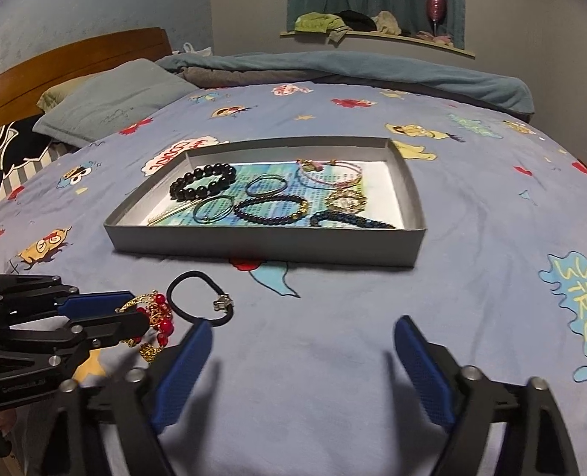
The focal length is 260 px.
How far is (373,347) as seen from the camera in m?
0.134

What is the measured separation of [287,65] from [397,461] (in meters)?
1.231

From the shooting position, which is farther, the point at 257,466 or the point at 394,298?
the point at 394,298

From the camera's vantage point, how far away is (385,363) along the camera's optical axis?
0.408ft

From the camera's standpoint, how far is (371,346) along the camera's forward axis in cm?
13.4

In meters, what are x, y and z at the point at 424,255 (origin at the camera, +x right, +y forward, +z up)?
(0.102, 0.188, -0.013)

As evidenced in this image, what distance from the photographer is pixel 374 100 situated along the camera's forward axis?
2.255ft

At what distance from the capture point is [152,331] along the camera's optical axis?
6.05 inches

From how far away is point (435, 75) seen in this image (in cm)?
80.5

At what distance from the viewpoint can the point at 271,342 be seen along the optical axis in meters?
0.143

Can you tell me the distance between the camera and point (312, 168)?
0.316 m

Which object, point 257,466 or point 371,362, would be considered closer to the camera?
point 257,466

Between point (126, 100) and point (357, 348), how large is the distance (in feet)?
3.532

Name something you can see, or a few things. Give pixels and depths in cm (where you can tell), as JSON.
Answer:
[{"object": "wooden headboard", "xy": [68, 62]}, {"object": "beads", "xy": [159, 313], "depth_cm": 15.1}]

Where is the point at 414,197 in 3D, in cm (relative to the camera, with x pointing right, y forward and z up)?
(9.9, 19.9, 3.5)

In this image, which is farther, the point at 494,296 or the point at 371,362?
the point at 494,296

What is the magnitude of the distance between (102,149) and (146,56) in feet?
3.930

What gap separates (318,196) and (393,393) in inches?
7.97
